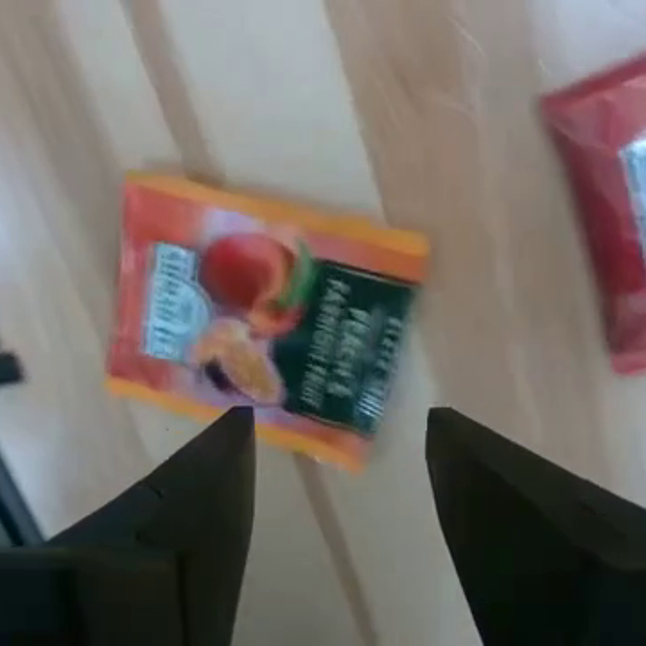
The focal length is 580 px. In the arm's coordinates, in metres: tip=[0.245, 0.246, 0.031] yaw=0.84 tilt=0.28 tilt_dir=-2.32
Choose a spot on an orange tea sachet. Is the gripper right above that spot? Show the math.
Orange tea sachet: at (261, 322)
Spot straight below the gripper: (371, 349)
Offset right in the picture ≈ -0.028 m
Offset up in the picture ≈ 0.004 m
Picture right, in the arm's axes = (cos(yaw), sin(yaw)) = (cos(0.84), sin(0.84)) = (0.667, 0.745)
Picture up, in the arm's axes = (-sin(yaw), cos(yaw)) = (-0.745, 0.667)
Move = offset right · picture right + offset up · picture up = -0.028 · (0.667, 0.745) + 0.004 · (-0.745, 0.667) = (-0.022, -0.018) m
Goal = tip + move = (0.245, 0.246) + (-0.022, -0.018) = (0.223, 0.228) m
Distance to move = √((-0.022)² + (-0.018)²) = 0.028 m
Lined up (within 0.02 m)? 0.028 ≥ 0.02, so no
